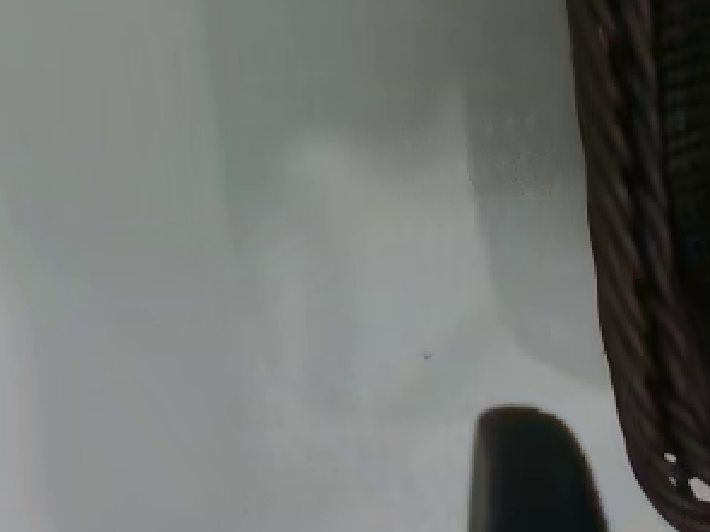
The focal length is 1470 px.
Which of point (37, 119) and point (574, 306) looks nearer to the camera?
point (37, 119)

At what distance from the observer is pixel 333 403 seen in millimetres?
423

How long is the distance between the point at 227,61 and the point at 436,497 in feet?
0.46

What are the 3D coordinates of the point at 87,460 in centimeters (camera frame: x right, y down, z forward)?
(-7.6, 5.6, 41.9)

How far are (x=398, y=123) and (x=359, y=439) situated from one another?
0.302ft

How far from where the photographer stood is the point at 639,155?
314 millimetres

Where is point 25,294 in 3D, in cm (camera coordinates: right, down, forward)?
(-9.1, 0.8, 40.5)

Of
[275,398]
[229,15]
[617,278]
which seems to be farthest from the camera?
[275,398]

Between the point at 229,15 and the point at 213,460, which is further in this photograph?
the point at 213,460

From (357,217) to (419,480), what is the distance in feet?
0.26

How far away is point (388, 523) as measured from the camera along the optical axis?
1.425 feet

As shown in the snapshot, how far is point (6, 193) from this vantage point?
15.63 inches

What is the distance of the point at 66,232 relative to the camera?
15.81 inches

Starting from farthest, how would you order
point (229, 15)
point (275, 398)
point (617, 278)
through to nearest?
1. point (275, 398)
2. point (229, 15)
3. point (617, 278)

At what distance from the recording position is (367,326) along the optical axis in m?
0.42

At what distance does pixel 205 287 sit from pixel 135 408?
0.132ft

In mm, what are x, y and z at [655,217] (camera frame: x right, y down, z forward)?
(63, -10, 316)

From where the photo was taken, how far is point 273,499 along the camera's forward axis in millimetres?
428

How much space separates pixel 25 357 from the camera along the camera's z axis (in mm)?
409

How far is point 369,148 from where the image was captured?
1.327 feet

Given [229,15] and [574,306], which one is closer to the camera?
[229,15]

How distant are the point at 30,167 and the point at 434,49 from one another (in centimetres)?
11.5
